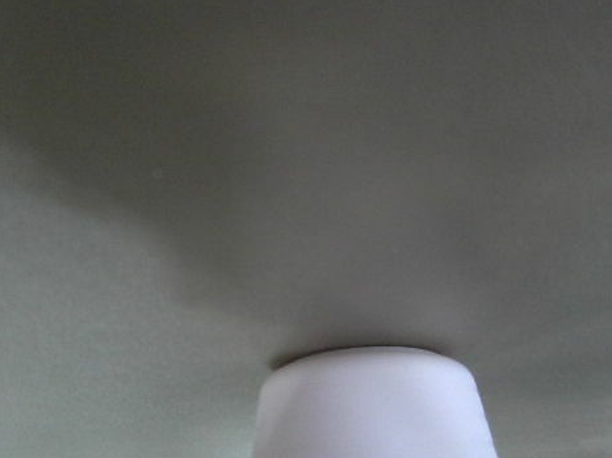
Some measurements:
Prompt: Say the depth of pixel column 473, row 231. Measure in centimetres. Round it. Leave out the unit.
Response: 9

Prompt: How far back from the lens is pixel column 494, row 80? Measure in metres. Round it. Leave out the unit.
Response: 0.06

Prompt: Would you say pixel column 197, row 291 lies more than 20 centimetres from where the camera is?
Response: No.

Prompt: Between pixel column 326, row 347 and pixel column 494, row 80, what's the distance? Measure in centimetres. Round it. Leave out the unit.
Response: 9

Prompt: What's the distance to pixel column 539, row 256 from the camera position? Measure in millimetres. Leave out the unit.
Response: 102

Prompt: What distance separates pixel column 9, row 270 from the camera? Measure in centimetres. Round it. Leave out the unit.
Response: 9

